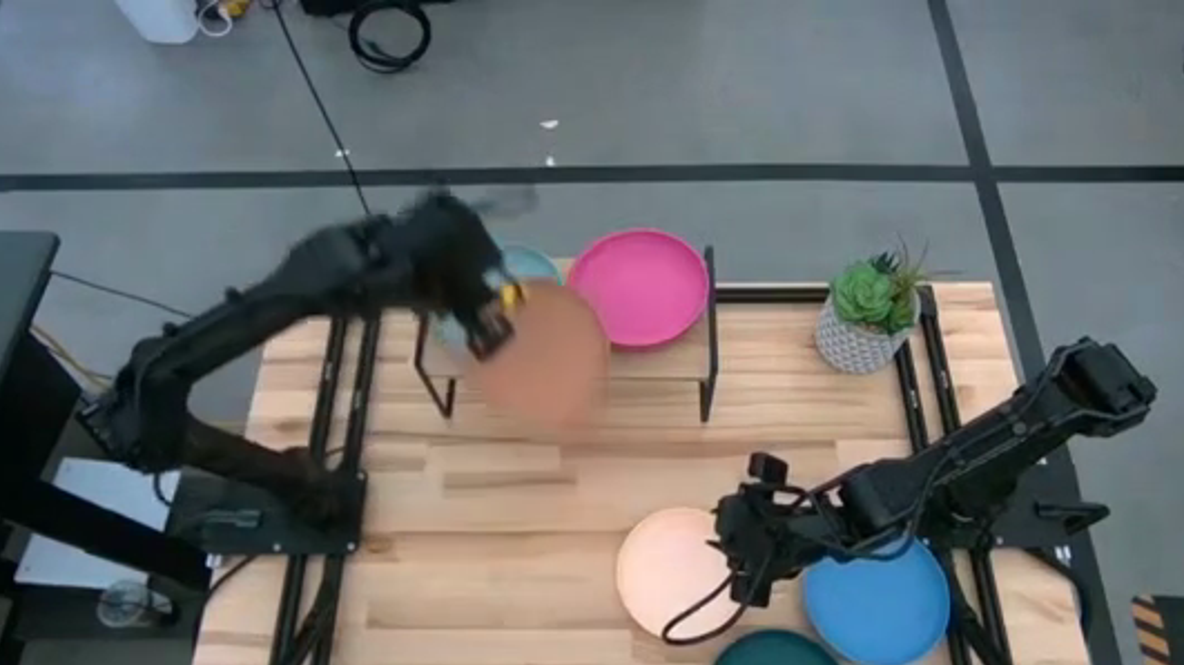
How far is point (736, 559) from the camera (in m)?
0.853
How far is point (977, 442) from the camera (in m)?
0.680
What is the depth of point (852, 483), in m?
0.725
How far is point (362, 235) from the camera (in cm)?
70.5
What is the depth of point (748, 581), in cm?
81.7
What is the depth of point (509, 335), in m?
0.796
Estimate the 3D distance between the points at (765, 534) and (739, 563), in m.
0.139
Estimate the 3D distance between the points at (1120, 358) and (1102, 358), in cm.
1.7
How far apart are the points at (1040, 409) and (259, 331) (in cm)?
72.6
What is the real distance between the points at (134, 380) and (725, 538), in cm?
62.4
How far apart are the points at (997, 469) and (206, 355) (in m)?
0.865
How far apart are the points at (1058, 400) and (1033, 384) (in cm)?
2.5
